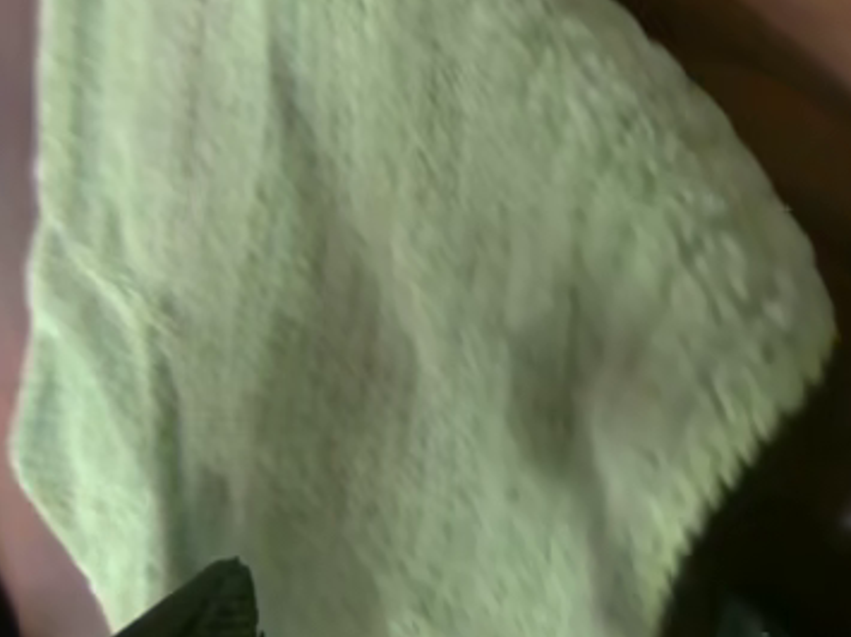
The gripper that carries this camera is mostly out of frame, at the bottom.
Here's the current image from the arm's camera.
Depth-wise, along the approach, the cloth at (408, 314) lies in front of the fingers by 4.9 cm.
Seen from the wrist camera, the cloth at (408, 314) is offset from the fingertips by 1.1 cm to the left.
